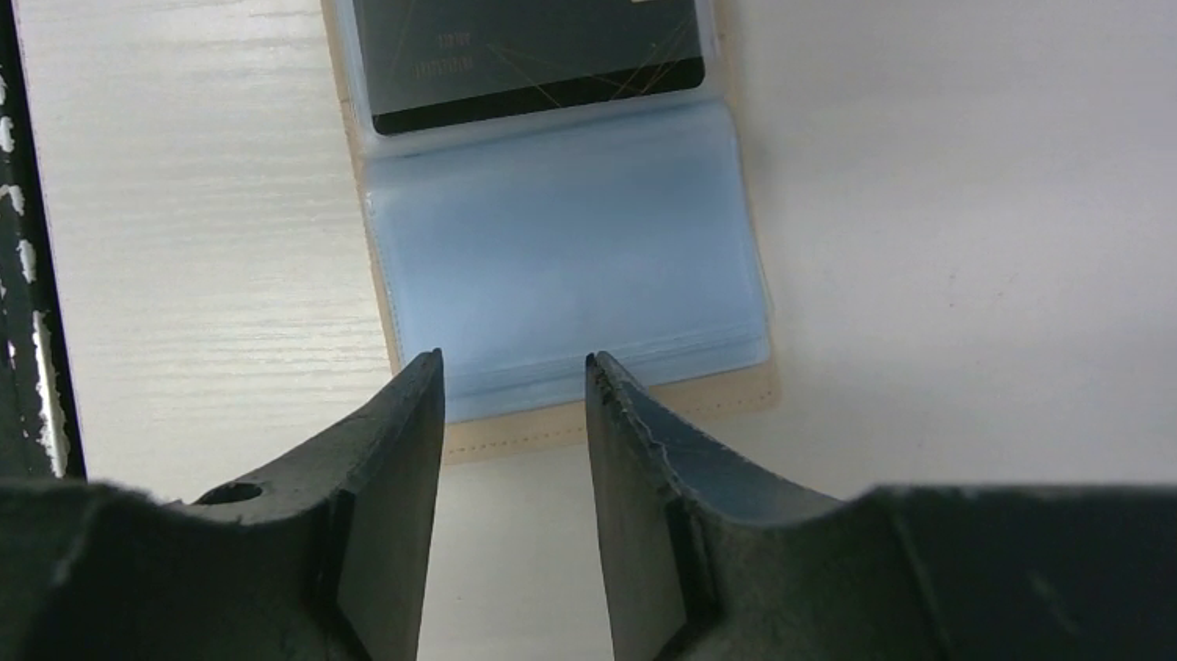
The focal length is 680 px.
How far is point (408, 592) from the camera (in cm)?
9.9
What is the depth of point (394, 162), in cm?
17.7
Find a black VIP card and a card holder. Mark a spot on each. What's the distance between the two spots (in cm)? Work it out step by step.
Black VIP card: pixel (525, 3), depth ≈ 17.4 cm
Card holder: pixel (549, 158), depth ≈ 18.0 cm
Difference across the image ≈ 3.9 cm
Depth difference = 18.0 - 17.4 = 0.6 cm
Total distance = √(difference across the image² + depth difference²) = √(3.9² + 0.6²) = 3.9 cm
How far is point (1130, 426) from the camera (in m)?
0.192
